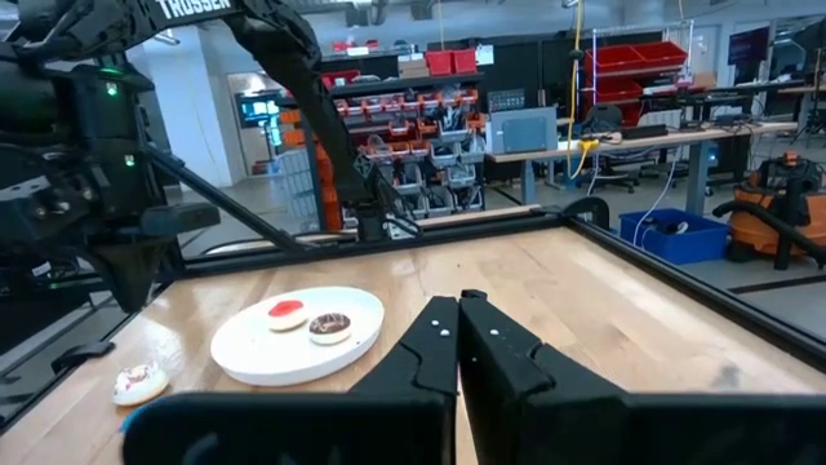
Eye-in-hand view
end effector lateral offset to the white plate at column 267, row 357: 6.7 in to the left
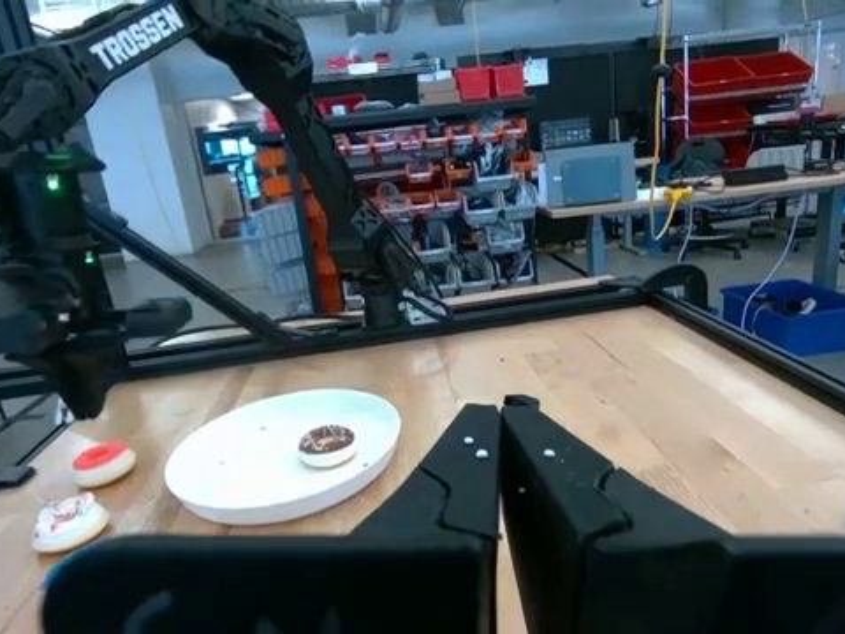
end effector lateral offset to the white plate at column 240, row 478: 6.8 in to the left
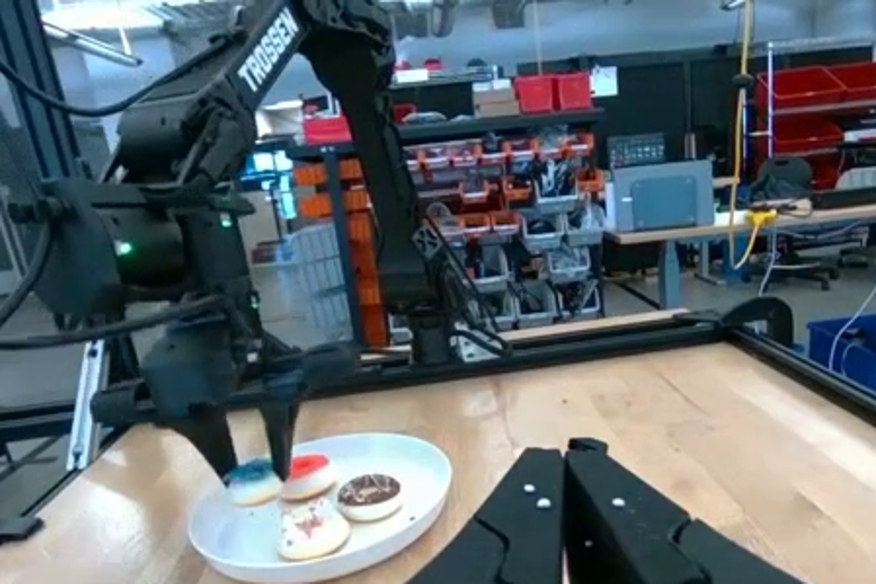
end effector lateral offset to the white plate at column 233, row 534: 8.0 in to the left
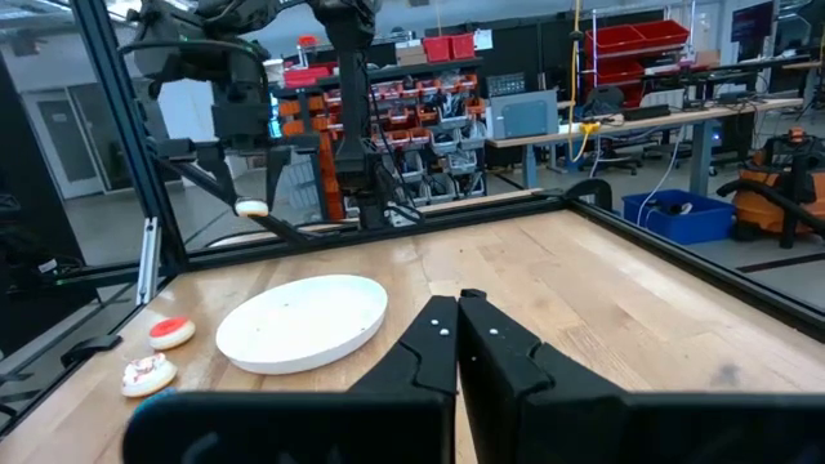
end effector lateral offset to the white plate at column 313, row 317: 5.1 in to the left
